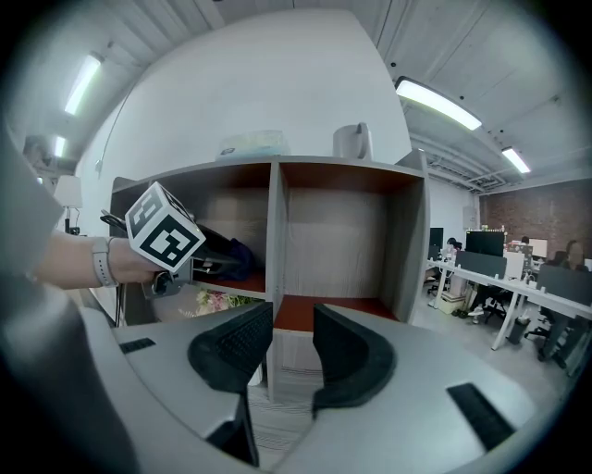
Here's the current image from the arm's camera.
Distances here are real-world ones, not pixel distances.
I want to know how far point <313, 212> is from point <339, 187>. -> ~3.3 inches
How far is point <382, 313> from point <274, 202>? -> ~12.0 inches
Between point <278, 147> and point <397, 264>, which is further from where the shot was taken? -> Point <397, 264>
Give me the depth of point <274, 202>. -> ~7.8 inches
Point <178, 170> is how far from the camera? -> ~8.4 inches
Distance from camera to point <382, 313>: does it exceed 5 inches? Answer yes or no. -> Yes
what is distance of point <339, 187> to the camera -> ~11.6 inches
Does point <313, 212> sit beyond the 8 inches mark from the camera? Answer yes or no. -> Yes
